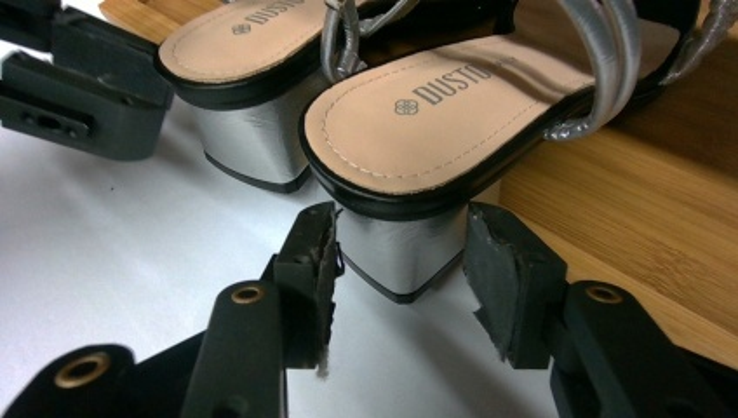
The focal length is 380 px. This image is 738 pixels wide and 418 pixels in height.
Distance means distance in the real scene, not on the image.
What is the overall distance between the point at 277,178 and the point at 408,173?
8.8 cm

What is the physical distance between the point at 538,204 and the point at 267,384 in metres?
0.129

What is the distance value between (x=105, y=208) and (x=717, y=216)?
10.01 inches

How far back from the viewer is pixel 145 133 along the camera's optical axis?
4.89 inches

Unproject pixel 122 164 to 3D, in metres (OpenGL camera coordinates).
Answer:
(-0.124, 0.022, -0.190)

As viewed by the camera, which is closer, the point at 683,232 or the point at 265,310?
the point at 265,310

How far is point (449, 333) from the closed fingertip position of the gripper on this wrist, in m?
0.045

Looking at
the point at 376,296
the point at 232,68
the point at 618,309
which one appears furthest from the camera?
the point at 376,296

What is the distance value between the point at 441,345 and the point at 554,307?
0.219ft

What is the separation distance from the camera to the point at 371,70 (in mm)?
98

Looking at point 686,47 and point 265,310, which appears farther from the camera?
point 686,47

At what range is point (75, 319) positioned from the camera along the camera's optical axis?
0.488 feet

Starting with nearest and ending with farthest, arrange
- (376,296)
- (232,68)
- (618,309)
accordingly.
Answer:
(618,309) → (232,68) → (376,296)

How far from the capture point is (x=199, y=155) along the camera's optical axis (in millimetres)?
187

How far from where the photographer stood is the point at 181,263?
0.157 m

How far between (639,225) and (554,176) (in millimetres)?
34

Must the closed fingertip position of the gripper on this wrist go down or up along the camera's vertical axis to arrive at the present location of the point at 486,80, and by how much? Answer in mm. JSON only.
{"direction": "up", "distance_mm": 39}

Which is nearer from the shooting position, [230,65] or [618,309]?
[618,309]

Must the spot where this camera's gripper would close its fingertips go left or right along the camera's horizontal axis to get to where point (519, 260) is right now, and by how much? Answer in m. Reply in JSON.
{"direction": "right", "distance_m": 0.019}

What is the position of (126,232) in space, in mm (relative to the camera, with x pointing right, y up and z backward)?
(-108, -11, -168)

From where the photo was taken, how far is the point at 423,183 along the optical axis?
7.4 centimetres

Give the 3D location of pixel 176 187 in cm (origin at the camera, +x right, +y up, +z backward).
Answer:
(-9.1, 1.0, -17.8)

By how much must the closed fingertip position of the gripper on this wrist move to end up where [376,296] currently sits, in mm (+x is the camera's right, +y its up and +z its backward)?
(-6, -26, -28)

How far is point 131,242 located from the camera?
0.164 metres

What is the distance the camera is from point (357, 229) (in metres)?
0.093

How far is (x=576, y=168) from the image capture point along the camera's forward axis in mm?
154

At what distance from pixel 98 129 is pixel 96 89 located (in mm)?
12
